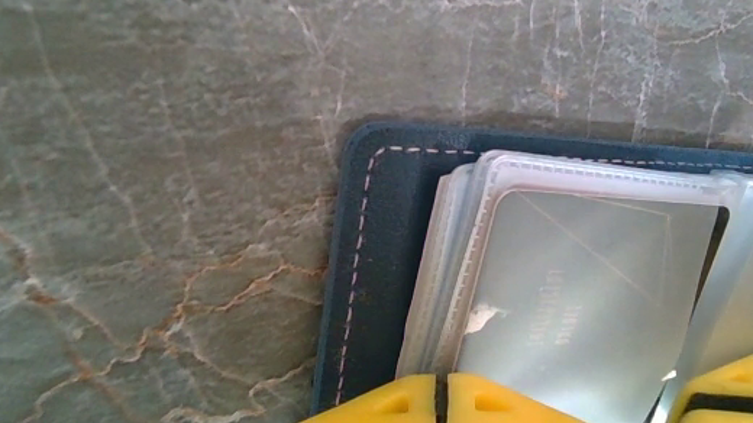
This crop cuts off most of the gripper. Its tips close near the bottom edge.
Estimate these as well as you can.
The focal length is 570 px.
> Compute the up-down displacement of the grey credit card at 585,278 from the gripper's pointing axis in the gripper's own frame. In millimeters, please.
16 millimetres up
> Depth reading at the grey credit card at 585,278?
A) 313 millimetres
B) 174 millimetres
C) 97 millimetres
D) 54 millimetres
C
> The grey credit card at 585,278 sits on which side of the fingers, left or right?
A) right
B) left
A
